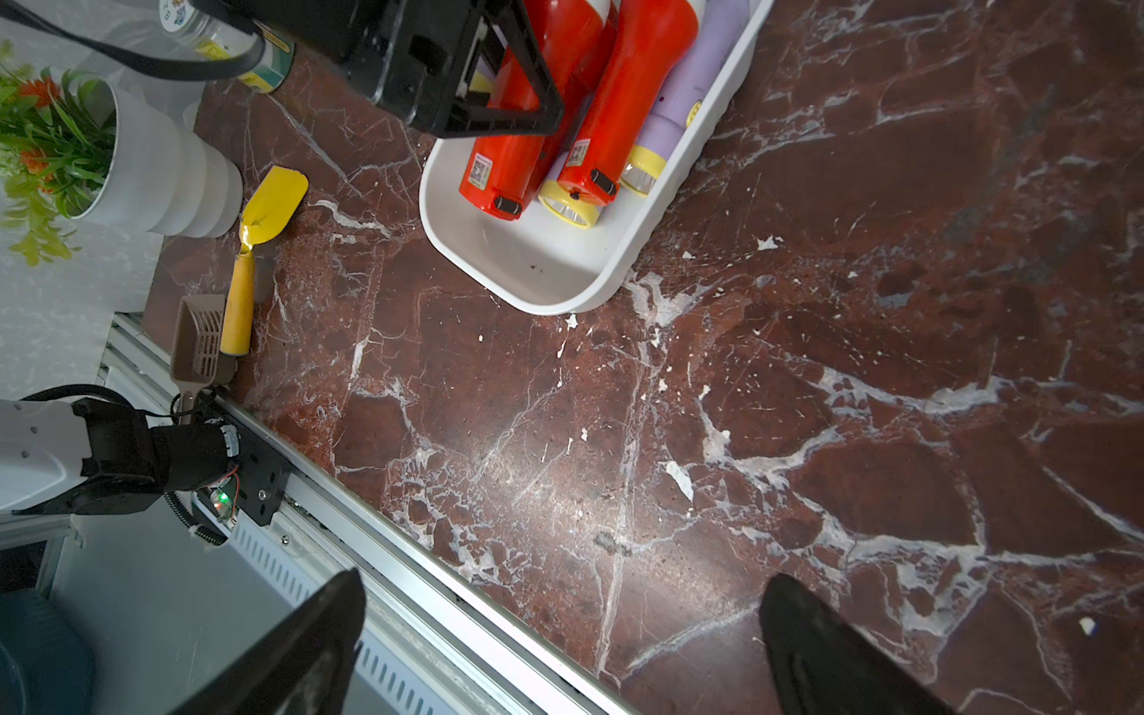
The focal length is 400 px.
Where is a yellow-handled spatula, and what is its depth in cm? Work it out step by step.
Location: (280, 192)
Opposite edges: (220, 351), (286, 169)
Size in pixels = √((286 − 220)² + (351 − 169)²) = 194 px
True size ≈ 19.8 cm
Distance from the camera = focal length × true size ÷ size in pixels = 400 × 19.8 ÷ 194 = 40.8 cm
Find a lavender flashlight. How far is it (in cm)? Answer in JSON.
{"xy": [685, 87], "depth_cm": 25.3}
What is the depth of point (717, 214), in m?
0.279
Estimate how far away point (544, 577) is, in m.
0.312
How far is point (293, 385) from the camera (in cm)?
42.9
